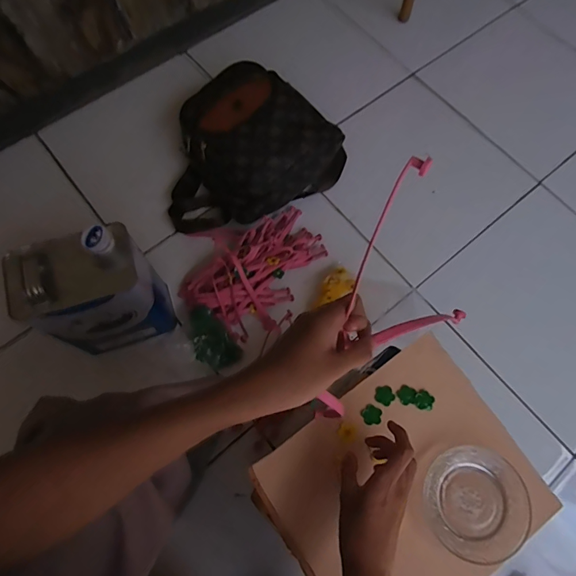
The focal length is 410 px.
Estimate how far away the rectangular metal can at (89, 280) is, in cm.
64.8
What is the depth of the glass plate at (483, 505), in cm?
45.7
